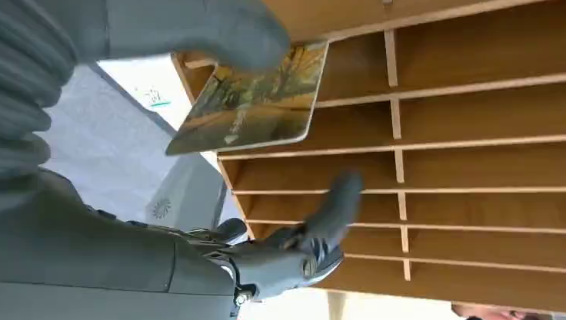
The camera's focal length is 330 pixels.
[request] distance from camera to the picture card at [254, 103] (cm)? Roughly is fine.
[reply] 12 cm.
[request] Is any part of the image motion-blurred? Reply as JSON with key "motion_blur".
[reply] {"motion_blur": true}
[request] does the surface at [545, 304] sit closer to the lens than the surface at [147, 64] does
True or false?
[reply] True.
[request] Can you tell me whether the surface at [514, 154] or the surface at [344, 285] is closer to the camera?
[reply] The surface at [514, 154].
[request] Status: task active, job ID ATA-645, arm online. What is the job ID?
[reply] The job ID is ATA-645.
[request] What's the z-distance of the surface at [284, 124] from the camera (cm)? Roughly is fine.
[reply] 11 cm.
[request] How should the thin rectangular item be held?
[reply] Gently by its edges, without bending
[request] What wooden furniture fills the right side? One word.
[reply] Shelf
